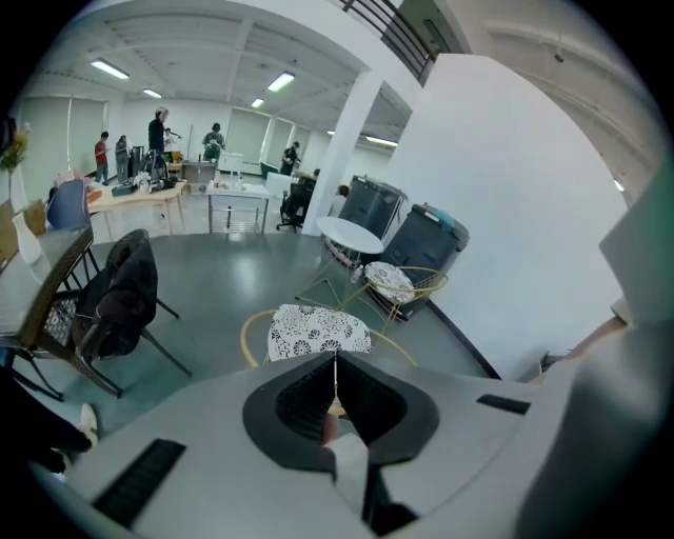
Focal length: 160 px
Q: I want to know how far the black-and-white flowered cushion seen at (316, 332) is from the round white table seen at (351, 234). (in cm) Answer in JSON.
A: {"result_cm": 70.3}
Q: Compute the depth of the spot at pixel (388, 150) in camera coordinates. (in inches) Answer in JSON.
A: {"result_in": 156.3}
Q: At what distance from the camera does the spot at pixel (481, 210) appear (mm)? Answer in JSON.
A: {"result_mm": 1397}
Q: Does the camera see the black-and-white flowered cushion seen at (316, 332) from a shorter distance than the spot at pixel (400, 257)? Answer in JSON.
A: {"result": true}
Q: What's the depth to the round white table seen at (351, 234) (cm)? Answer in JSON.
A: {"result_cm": 107.9}
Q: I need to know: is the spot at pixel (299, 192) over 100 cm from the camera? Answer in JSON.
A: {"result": true}
